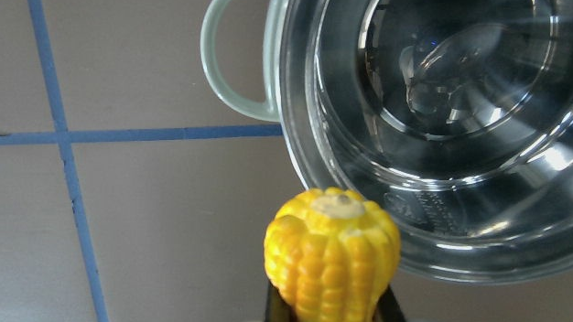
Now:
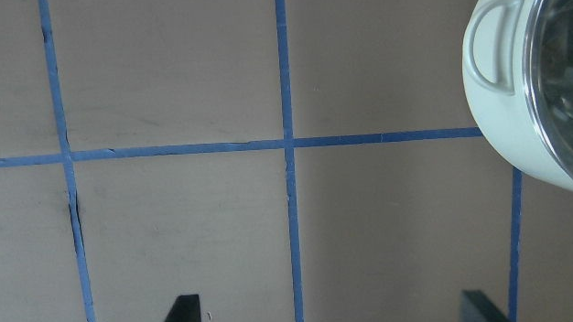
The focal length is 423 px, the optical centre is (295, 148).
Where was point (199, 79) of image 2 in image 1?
out of view
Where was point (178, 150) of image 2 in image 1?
out of view
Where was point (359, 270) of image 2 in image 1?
[170, 285]
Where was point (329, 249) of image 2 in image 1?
[132, 262]
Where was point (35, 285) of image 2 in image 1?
out of view
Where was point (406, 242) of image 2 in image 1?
[225, 257]
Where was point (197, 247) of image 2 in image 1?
out of view
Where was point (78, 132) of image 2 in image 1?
out of view
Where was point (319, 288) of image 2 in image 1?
[125, 303]
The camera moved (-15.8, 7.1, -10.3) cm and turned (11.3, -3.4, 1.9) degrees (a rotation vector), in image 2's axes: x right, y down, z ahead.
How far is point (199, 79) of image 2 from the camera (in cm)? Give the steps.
Match in image 1: out of view, so can't triangulate
Depth by eye: about 43.9 cm
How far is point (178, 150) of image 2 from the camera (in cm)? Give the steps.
Match in image 1: out of view, so can't triangulate
Depth by eye: about 45.1 cm
